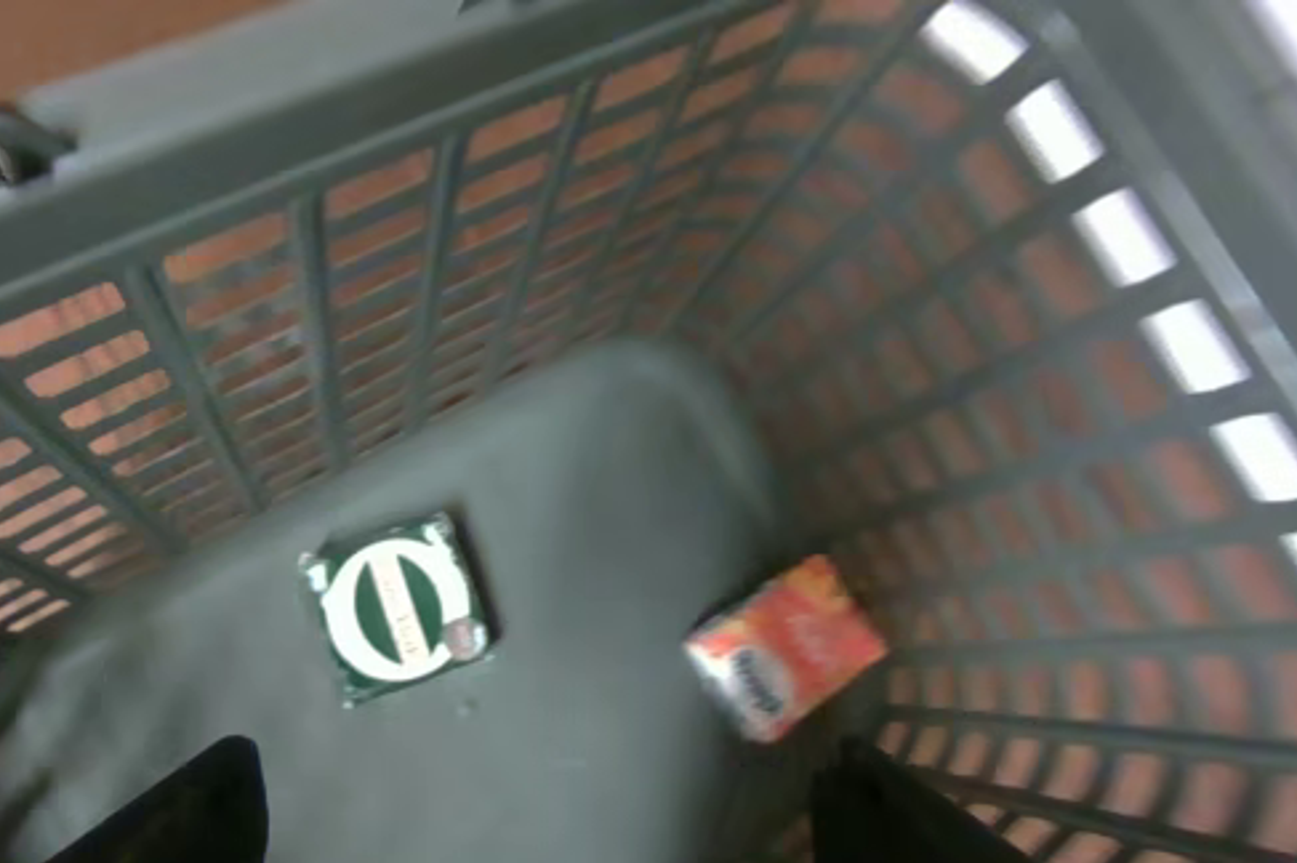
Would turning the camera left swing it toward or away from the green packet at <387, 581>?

toward

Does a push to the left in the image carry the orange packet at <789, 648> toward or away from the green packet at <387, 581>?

toward

